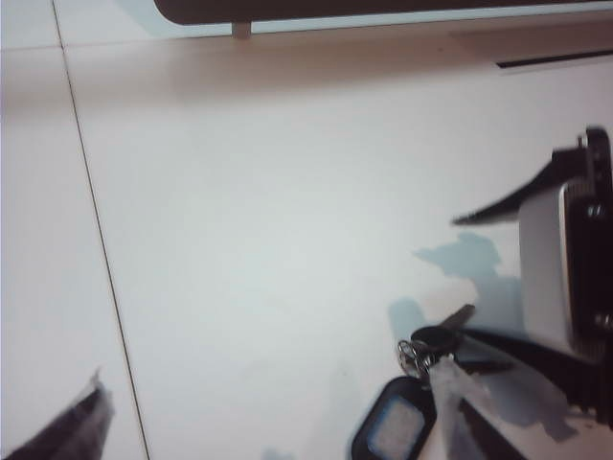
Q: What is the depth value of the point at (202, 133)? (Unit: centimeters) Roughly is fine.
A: 41 cm
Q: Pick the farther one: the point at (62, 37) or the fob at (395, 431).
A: the point at (62, 37)
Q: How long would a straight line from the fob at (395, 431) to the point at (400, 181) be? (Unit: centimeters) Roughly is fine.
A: 23 cm
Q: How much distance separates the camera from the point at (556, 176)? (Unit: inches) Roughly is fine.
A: 10 in
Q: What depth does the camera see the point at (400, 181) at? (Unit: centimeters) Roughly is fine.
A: 41 cm
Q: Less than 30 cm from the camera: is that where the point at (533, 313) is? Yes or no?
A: yes
